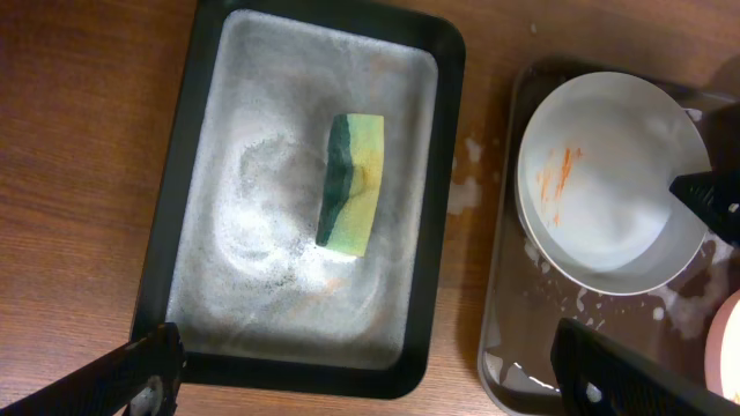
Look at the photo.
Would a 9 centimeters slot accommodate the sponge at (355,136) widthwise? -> yep
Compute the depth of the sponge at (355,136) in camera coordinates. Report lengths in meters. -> It's about 0.243 meters away.
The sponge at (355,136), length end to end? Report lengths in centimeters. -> Around 8.9 centimeters, longest side.
